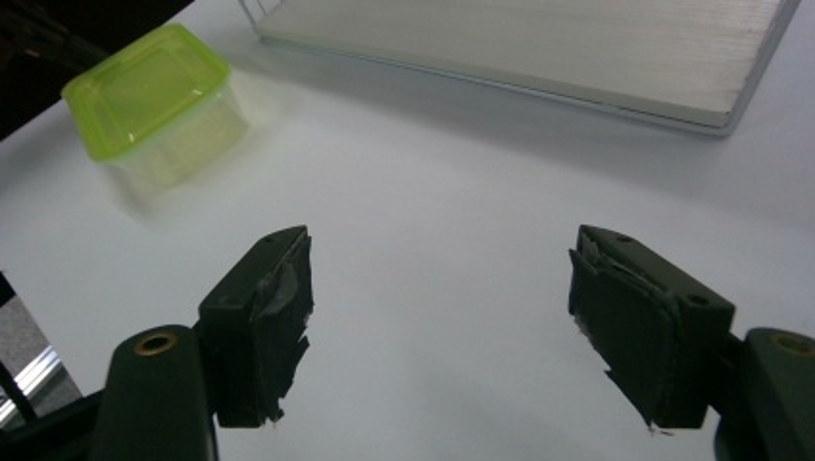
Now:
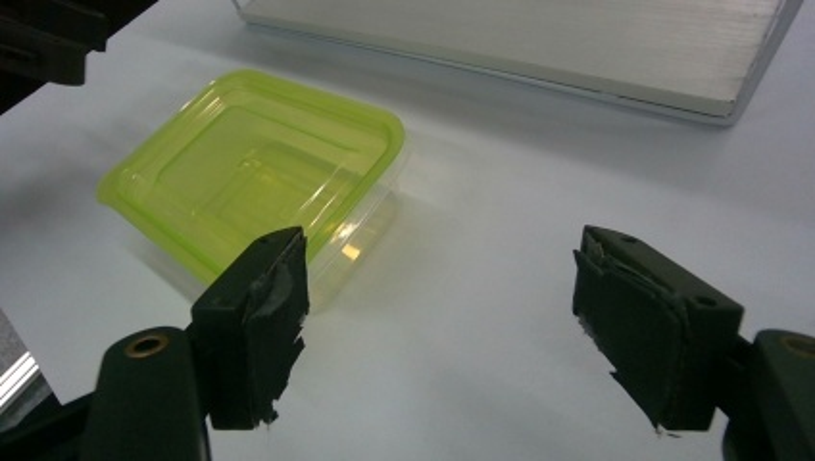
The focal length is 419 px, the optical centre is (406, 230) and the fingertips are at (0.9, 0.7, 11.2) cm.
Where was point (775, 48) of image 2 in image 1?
[767, 62]
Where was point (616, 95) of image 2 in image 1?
[617, 106]
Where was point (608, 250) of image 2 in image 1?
[603, 249]
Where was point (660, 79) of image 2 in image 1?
[659, 92]
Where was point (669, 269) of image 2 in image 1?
[663, 269]
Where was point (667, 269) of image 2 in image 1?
[661, 268]
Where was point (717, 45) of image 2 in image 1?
[714, 59]
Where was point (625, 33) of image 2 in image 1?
[626, 47]
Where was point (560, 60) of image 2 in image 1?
[563, 73]
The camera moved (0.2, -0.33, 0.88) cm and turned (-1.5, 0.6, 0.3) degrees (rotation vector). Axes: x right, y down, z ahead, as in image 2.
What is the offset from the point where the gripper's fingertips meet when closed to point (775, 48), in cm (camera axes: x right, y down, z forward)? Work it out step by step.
Match in image 1: (767, 62)
Lens distortion: small
Corrected for the turn = (767, 62) rotated by (1.5, -0.6, -0.3) degrees = (762, 49)
Disparity in x = 762 - 775 = -13 px
Pixels from centre = 762 - 406 = 356 px
Depth = (focal length × move right - pixels from centre × move ahead) / disparity = (419 × 0.2 - 356 × 0.88) / (-13) = (83.8 - 313.28) / (-13) = -229.48 / (-13) = 17.7 cm
Right of the camera = (x - centre x) × depth / focal length = (775 - 406) × 17.7 / 419 = 15.6 cm
Down from the camera = (y - centre y) × depth / focal length = (48 - 230) × 17.7 / 419 = -7.7 cm
Offset = (right, down, depth) - fingertips = (15.6, -7.7, 17.7) - (0.9, 0.7, 11.2) = (14.7, -8.4, 6.5) cm
If I closed now, would that point be between the fingertips? no
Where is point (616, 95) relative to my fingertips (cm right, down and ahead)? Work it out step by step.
Match in image 1: (617, 106)
Lens distortion: small
Corrected for the turn = (617, 106) rotated by (1.5, -0.6, -0.3) degrees = (613, 94)
Disparity in x = 613 - 616 = -3 px, too small to triangulate
Depth by eye ≈ 22.8 cm
Right of the camera = (x - centre x) × depth / focal length = (616 - 406) × 22.8 / 419 = 11.4 cm
Down from the camera = (y - centre y) × depth / focal length = (95 - 230) × 22.8 / 419 = -7.3 cm
Offset = (right, down, depth) - fingertips = (11.4, -7.3, 22.8) - (0.9, 0.7, 11.2) = (10.5, -8.0, 11.6) cm
If I closed now, would that point be between the fingertips? no
